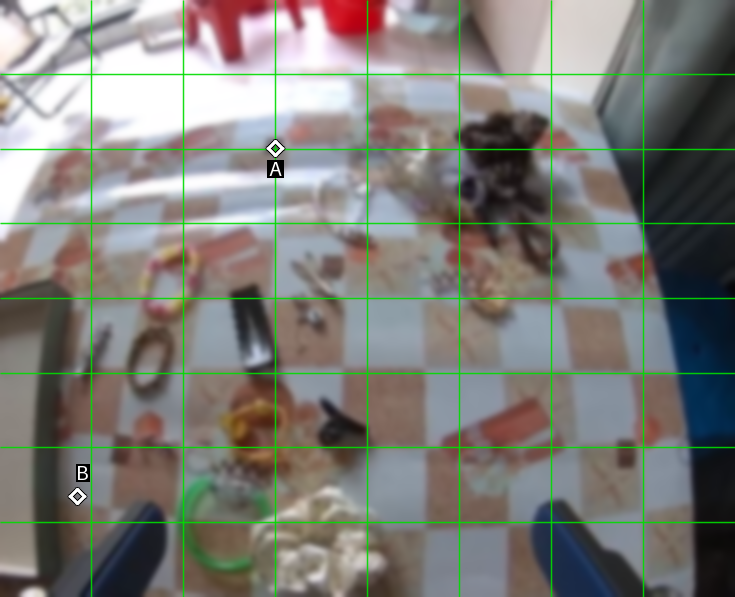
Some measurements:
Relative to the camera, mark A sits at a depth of 18 inches.
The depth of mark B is 11 inches.
